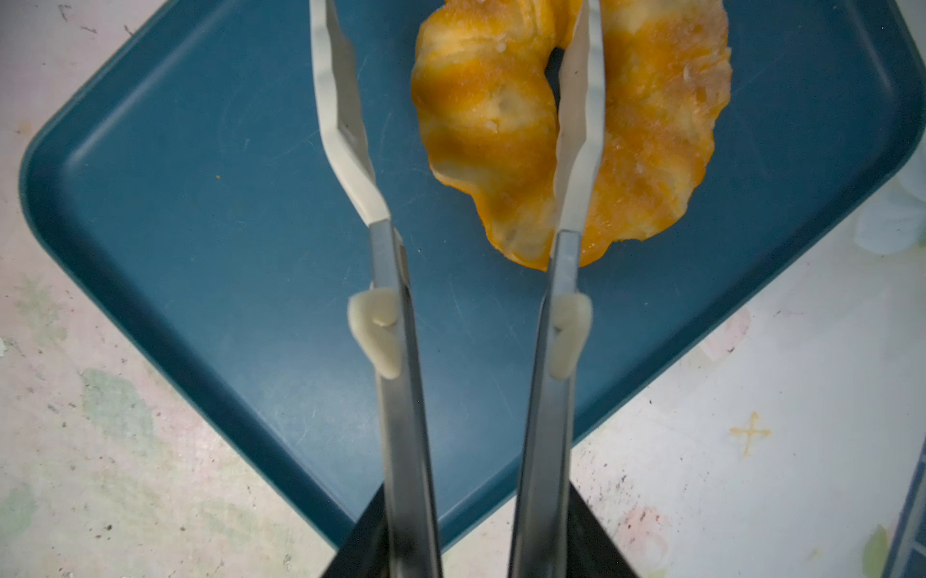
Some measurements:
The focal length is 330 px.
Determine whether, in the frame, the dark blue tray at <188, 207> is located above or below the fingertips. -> above
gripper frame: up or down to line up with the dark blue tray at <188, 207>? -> up
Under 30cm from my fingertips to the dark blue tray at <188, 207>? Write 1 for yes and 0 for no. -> 1
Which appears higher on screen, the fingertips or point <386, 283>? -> point <386, 283>
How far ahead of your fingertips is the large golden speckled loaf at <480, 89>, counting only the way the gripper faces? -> 8.6cm
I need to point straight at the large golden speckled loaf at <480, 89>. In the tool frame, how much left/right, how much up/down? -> right: 0.6cm and up: 10.0cm
